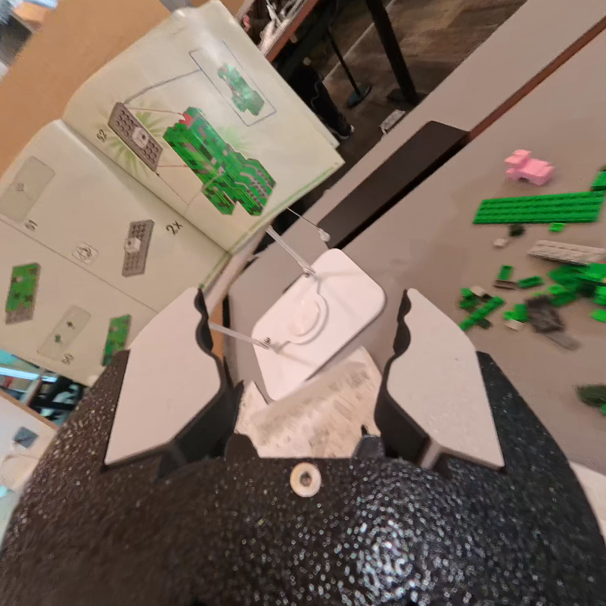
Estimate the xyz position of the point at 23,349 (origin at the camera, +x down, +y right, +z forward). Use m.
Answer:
(0.043, -0.259, 0.235)

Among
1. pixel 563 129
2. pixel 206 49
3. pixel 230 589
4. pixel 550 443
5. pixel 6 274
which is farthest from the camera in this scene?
pixel 563 129

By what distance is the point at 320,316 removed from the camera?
14.89 inches

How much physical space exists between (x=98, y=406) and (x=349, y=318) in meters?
0.30

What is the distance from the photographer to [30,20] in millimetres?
2358

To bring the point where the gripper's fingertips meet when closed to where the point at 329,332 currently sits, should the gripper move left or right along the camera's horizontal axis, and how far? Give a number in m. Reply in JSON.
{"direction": "right", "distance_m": 0.036}

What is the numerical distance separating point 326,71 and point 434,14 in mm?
1440

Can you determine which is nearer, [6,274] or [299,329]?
[6,274]

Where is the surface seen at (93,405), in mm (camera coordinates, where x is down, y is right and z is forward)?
(27, -55, 67)

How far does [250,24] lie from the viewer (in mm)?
1188

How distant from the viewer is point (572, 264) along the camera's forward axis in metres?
0.22

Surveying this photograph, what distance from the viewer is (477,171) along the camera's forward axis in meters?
0.32

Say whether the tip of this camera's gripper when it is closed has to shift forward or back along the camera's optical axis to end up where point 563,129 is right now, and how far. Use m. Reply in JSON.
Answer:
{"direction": "forward", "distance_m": 0.133}

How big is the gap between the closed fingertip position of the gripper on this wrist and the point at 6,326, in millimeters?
280

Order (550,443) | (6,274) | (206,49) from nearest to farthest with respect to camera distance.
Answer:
(550,443) < (6,274) < (206,49)

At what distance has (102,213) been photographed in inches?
9.06

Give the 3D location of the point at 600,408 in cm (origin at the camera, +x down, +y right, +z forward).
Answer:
(7.3, 20.6, 17.6)

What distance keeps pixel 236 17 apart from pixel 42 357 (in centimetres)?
151.9

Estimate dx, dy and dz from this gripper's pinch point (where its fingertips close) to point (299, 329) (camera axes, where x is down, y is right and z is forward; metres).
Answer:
(0.049, -0.006, 0.247)

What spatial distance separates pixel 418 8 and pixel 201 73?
3348mm

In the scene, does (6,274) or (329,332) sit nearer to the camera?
(6,274)

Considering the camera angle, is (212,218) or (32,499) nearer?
(32,499)

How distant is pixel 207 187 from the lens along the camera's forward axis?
23.0cm

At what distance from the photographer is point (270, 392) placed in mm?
382

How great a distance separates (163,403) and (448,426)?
7.3 cm

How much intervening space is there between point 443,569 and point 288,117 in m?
0.33

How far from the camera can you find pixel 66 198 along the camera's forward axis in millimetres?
221
